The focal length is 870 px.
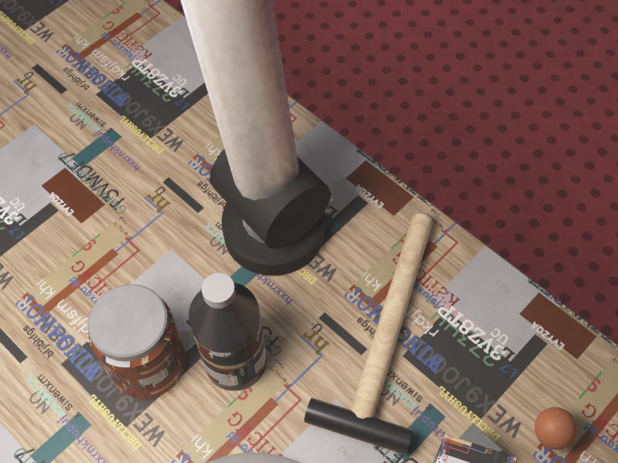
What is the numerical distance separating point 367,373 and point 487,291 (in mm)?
179

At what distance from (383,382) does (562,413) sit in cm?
18.4

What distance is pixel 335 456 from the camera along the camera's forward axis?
901 millimetres

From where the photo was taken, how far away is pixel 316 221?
967mm

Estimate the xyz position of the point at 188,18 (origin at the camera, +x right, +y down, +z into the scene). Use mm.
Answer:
(-93, -166, 675)

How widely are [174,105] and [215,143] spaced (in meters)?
0.08

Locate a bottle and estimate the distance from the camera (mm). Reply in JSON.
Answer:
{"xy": [228, 332], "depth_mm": 820}

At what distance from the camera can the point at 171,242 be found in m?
1.03

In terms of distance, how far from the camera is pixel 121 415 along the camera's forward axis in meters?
0.93

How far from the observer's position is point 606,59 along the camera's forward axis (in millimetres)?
2171

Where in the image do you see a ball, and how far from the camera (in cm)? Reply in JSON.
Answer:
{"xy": [555, 428], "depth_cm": 87.1}

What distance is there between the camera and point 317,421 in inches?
35.37

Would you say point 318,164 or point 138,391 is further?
point 318,164

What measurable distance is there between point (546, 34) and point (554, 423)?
5.096 feet

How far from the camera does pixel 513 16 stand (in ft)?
7.37

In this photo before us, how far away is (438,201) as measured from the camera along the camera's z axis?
197.3cm

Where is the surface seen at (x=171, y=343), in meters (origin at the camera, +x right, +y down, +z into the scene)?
(-0.137, 0.112, 0.872)

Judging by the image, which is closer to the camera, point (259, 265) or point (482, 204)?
point (259, 265)

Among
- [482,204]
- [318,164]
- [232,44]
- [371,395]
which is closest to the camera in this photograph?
[232,44]
